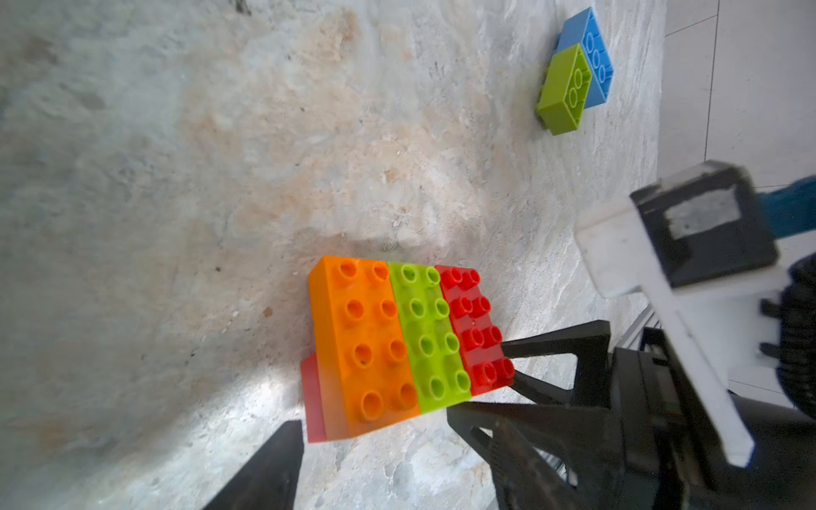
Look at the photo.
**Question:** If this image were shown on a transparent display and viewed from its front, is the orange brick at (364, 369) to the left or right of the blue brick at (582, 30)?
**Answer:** left

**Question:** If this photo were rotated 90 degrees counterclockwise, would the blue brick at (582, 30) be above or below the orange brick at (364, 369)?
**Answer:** above

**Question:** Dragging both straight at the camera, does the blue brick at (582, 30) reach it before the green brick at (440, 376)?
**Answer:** no

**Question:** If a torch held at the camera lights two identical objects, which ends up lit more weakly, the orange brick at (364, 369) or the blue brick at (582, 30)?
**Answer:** the blue brick

